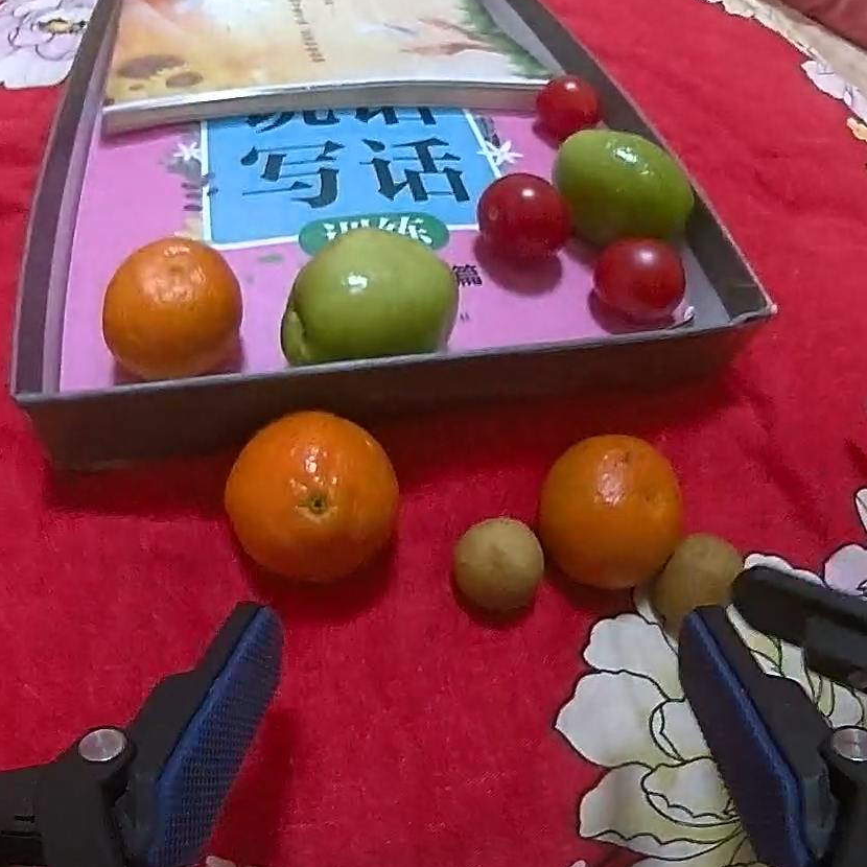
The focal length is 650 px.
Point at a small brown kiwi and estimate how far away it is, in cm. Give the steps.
Pixel: (705, 564)
Opposite edges: (667, 629), (723, 540)
Span in the image = sqrt((723 - 667)^2 + (629 - 540)^2) = 105 px
True span ≈ 3.0 cm
Distance = focal length * true span / span in the image = 650 * 3.0 / 105 = 18.6 cm
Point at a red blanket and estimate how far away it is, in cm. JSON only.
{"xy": [478, 847], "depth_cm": 13.4}
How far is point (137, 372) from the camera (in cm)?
14.5
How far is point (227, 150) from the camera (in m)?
0.210
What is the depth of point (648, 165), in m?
0.207
